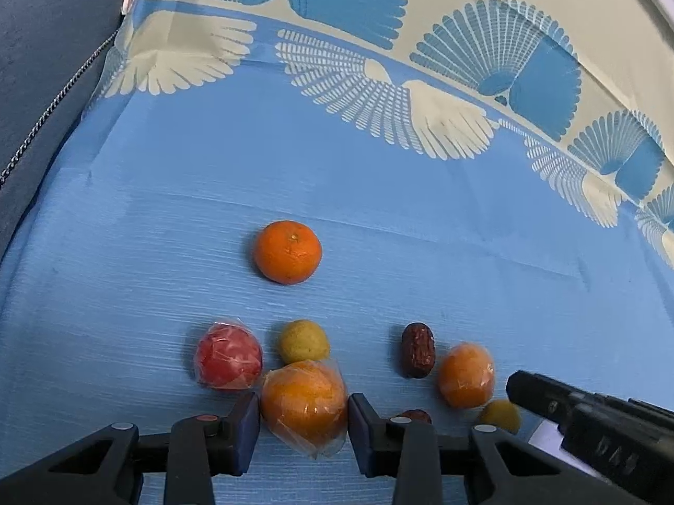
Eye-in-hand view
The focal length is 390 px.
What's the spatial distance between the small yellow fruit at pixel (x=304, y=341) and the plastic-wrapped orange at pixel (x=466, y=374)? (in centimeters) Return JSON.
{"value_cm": 9.7}
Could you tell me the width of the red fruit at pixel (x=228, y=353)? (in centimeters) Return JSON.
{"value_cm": 3.1}
